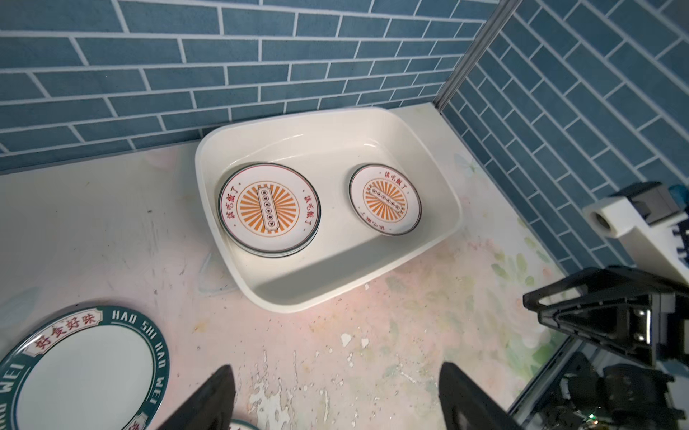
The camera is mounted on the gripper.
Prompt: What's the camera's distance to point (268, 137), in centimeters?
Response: 47.4 cm

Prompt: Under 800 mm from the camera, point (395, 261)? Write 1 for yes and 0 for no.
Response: 1

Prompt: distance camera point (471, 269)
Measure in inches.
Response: 22.0 in

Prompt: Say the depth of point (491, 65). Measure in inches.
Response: 27.7 in

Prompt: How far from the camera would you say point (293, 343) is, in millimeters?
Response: 392 mm

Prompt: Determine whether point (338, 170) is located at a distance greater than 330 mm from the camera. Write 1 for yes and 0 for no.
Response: 1

